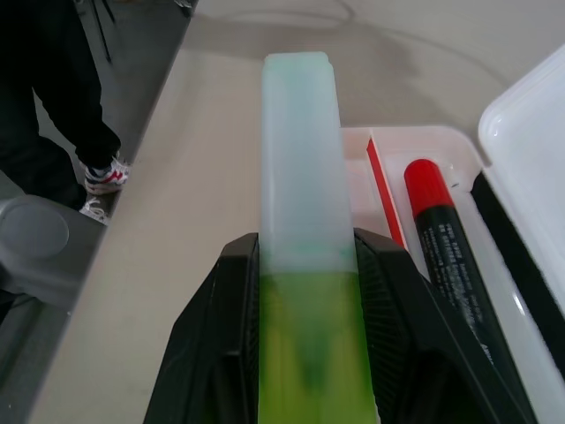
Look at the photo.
Where along the depth axis is the surface at (277, 399), counting from the camera?
about 0.076 m

Depth reading at the surface at (553, 362)?
about 0.125 m

How far is the surface at (442, 150) from where the picture was taken?
about 0.181 m

Between the surface at (259, 34) and the surface at (242, 302), which is at greater depth?
the surface at (259, 34)

Tell me: the surface at (41, 288) or the surface at (57, 190), which is nearer the camera?
the surface at (41, 288)

Find the distance between the surface at (442, 150) and the surface at (277, 399).
about 0.155 m

